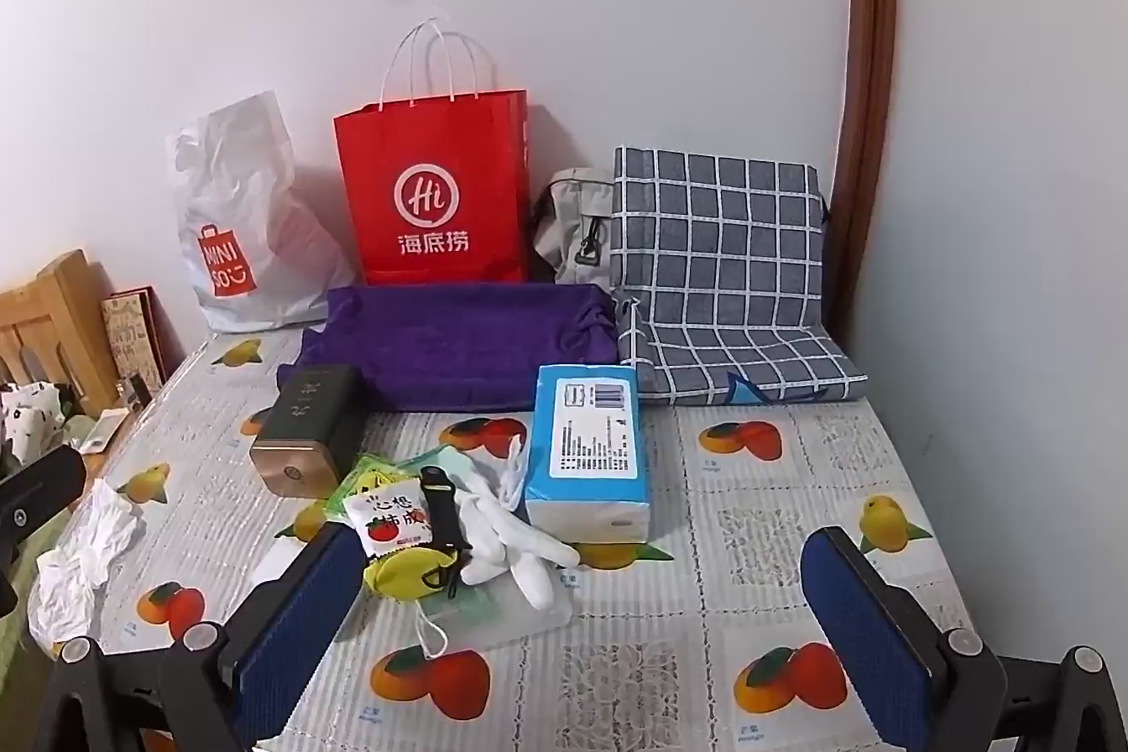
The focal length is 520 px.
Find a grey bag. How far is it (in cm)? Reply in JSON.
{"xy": [574, 208], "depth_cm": 63.1}
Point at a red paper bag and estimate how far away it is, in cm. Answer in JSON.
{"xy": [435, 170], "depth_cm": 57.5}
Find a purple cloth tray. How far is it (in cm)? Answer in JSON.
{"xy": [457, 344], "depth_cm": 59.7}
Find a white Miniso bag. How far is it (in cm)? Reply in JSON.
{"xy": [262, 264], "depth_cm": 54.7}
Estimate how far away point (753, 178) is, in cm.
57.7
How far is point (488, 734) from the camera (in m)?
0.26
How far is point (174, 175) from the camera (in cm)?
46.8
